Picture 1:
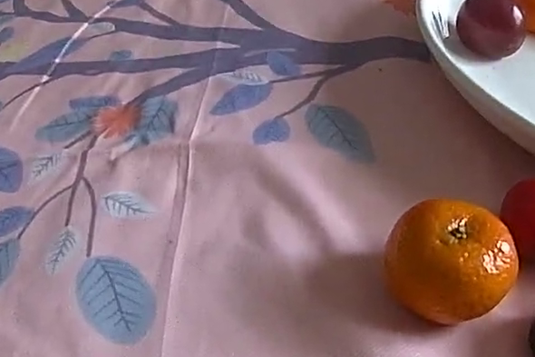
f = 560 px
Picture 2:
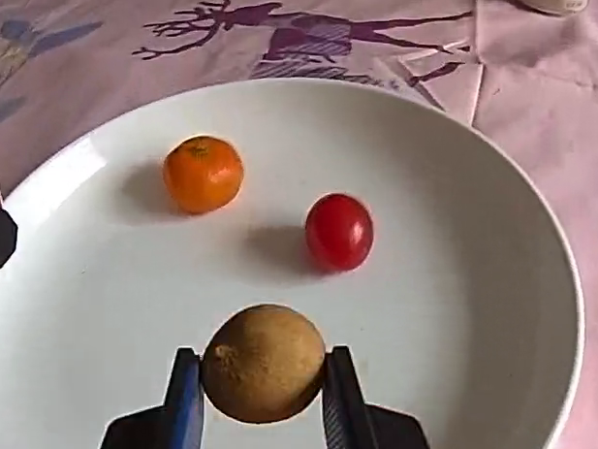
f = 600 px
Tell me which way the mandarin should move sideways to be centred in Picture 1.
left
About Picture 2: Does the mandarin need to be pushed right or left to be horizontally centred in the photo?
right
